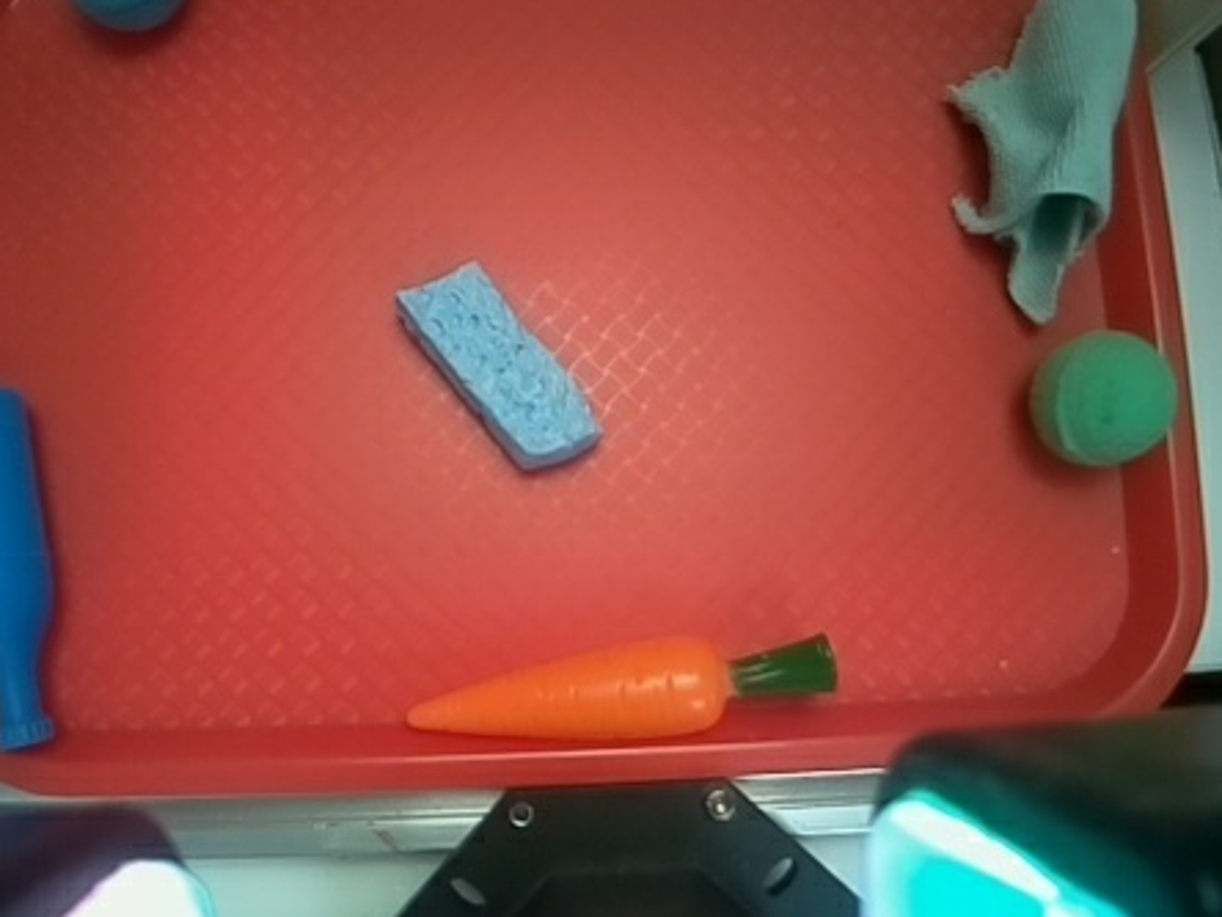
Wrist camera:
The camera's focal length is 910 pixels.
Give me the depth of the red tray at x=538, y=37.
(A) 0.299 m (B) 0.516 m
(A)
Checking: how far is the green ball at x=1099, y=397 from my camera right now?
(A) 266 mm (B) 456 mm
(A)
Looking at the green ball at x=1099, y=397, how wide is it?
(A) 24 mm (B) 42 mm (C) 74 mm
(B)
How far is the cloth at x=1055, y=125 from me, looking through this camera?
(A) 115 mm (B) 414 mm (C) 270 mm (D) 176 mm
(C)
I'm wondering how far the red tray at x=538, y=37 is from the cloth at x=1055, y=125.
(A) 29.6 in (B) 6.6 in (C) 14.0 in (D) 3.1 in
(B)
